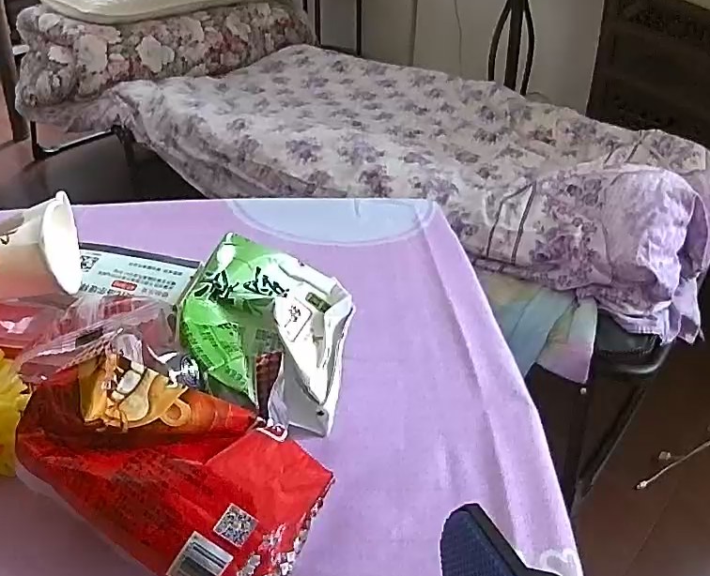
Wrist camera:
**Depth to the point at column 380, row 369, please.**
28 cm, roughly.

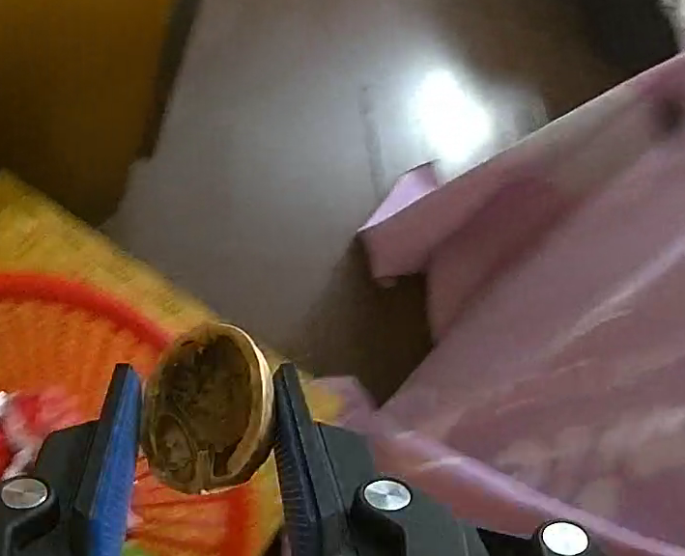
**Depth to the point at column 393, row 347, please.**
74 cm, roughly.

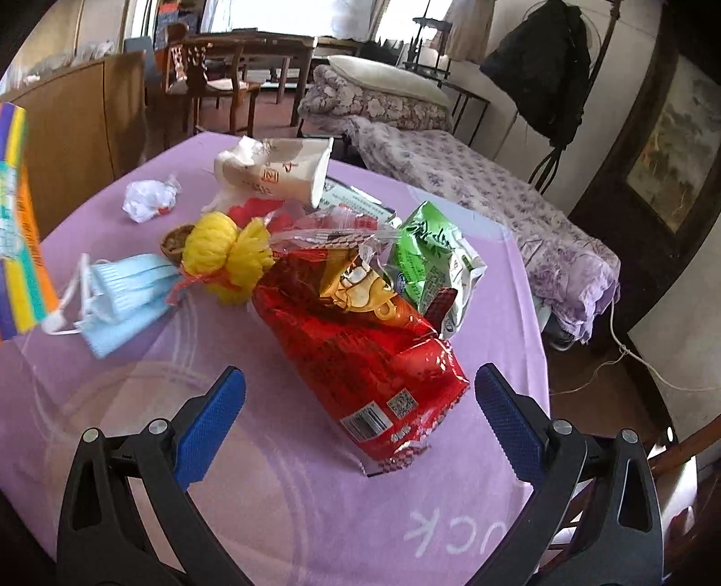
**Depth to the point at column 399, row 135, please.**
113 cm, roughly.

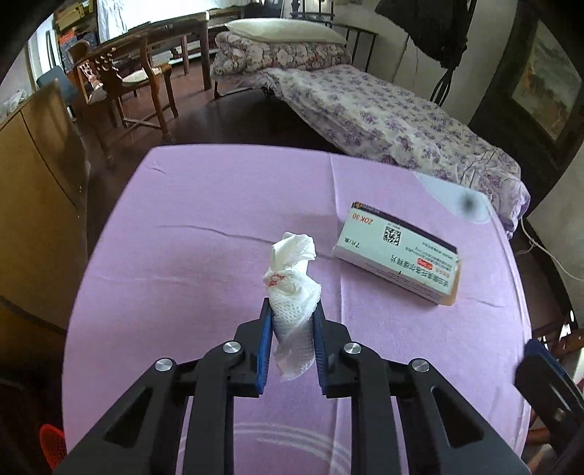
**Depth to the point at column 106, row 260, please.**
15 cm, roughly.

